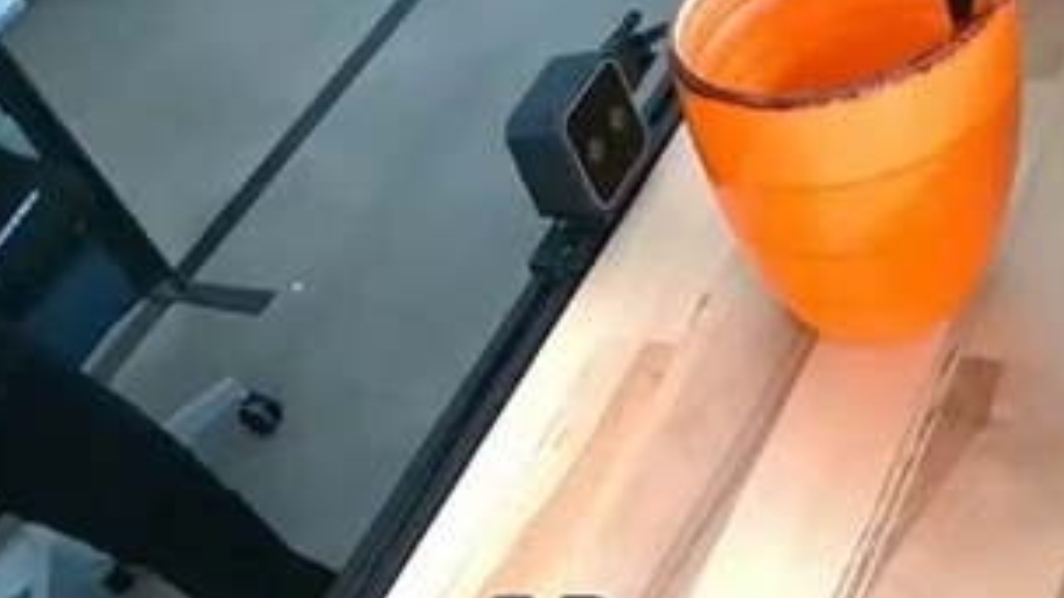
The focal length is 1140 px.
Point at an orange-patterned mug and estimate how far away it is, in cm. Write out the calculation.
Location: (852, 96)
Opposite edges: (690, 127), (1015, 115)
Size in pixels = √((1015 − 690)² + (127 − 115)²) = 325 px
Actual size ≈ 8.2 cm
Distance = focal length × actual size ÷ size in pixels = 1140 × 8.2 ÷ 325 = 28.8 cm
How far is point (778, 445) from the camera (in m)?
0.341
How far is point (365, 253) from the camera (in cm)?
194.7
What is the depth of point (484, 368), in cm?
41.2
